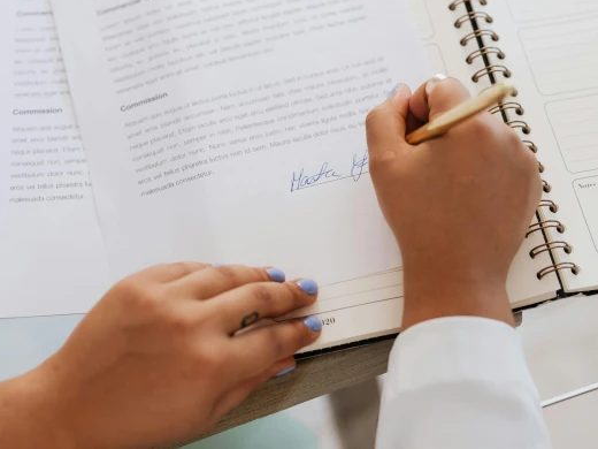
The 3D distance between pixel 398,13 and the pen at 461,112 comes to 11.5 cm.
The printed contract document at 231,65 lies at a distance from pixel 225,288 of about 14.1 cm.
Between the white shirt cuff at 458,355 and the printed contract document at 231,65, the lens is nearest to the white shirt cuff.
In camera coordinates, the pen at 461,112 has a depth of 51.2 cm.
Between the white shirt cuff at 458,355 and the metal spiral coil at 504,107, the distance is 15.2 cm.
As far as I can tell, pixel 225,288 is 53.5 cm from the camera.
Seen from the camera, the metal spiral coil at 504,107 lies at a depth of 57.4 cm.
The actual distance between pixel 305,151 and pixel 74,32 is close to 16.7 cm.
